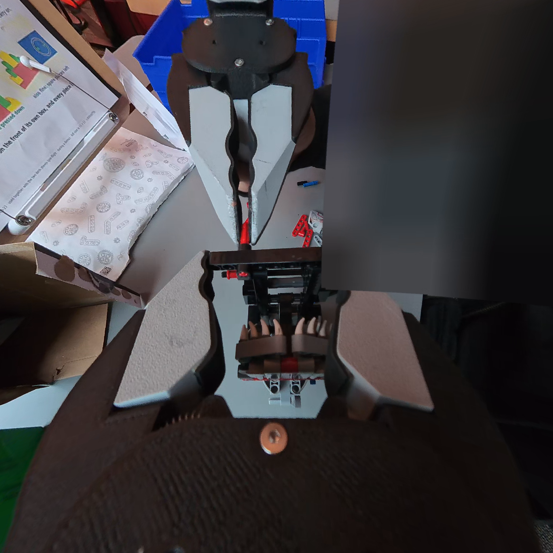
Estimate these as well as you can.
In the real scene, the surface at (x=370, y=508) and the surface at (x=1, y=115) are separated by 44.9 cm, point to point.
The range from the camera to the surface at (x=155, y=213) is 35.8 cm.
The surface at (x=144, y=270) and the surface at (x=155, y=213) sit about 9.6 cm from each other.
